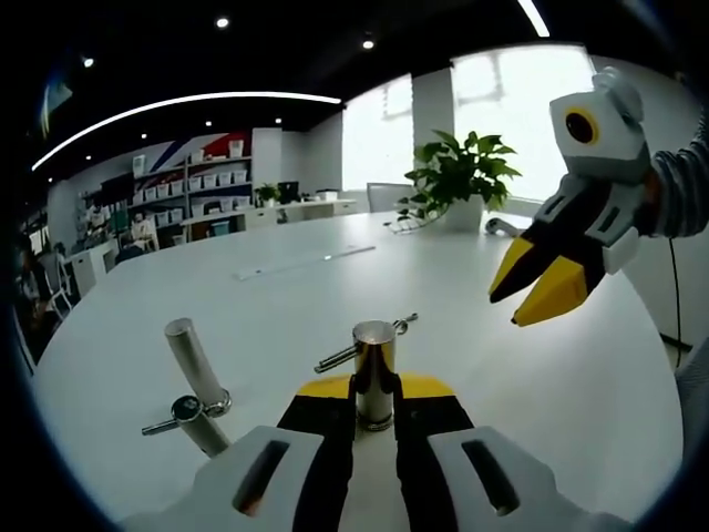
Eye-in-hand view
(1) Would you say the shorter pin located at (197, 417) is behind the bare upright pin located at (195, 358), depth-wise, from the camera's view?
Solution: No
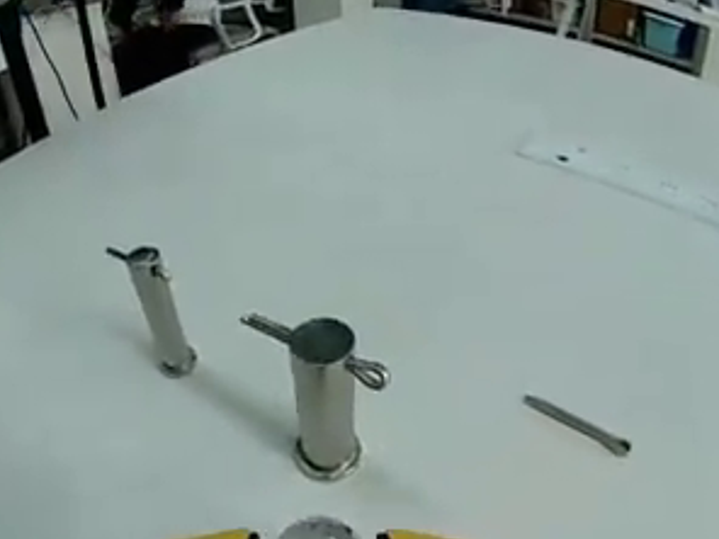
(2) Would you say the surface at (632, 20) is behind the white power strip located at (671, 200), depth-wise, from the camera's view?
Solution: Yes
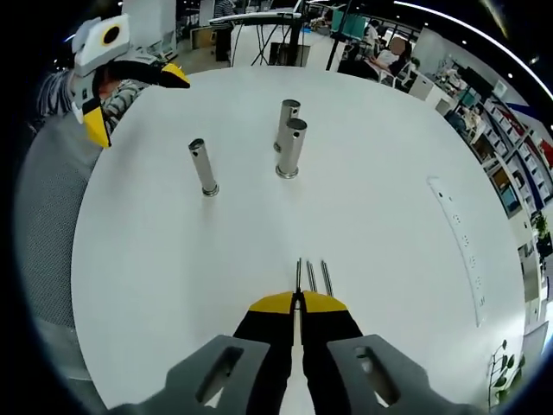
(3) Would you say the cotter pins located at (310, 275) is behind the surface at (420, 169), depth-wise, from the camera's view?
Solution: No
